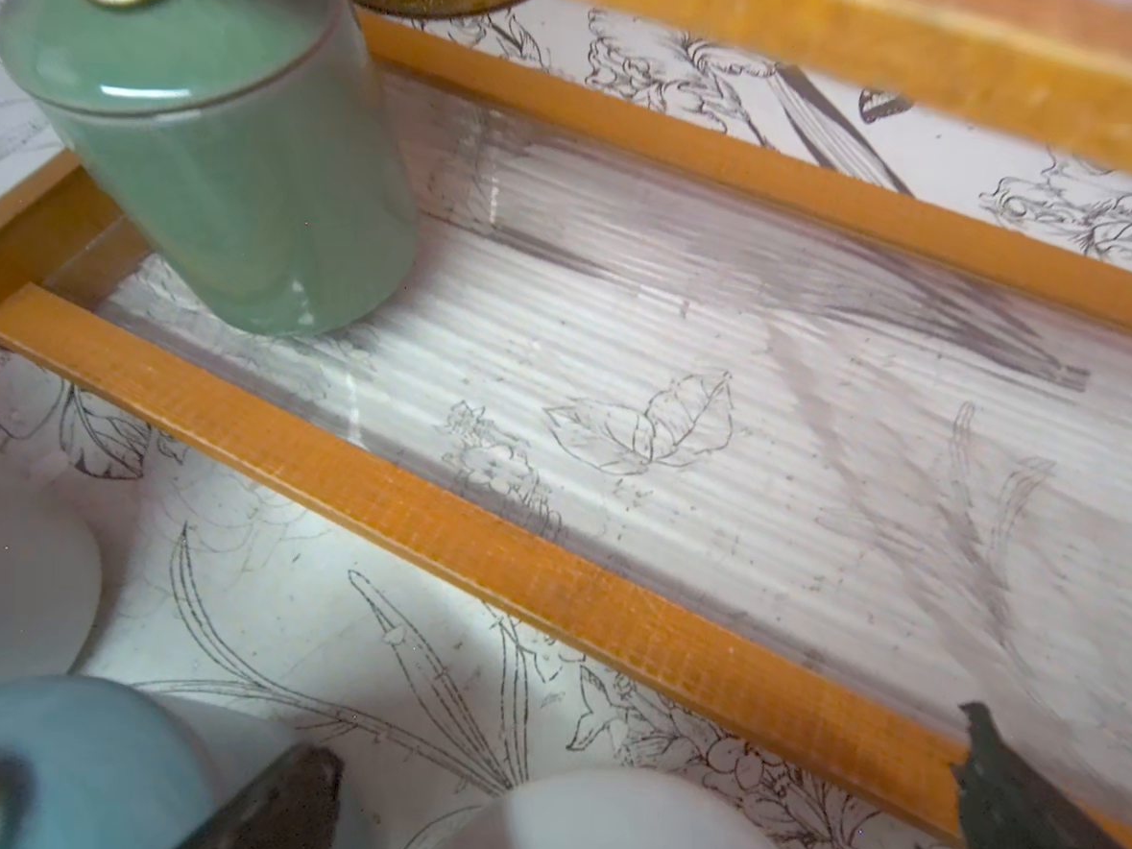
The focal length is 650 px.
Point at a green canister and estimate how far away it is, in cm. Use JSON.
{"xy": [180, 40], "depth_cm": 15.1}
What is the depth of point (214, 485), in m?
0.211
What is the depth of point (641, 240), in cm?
26.3
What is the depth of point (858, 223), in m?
0.256
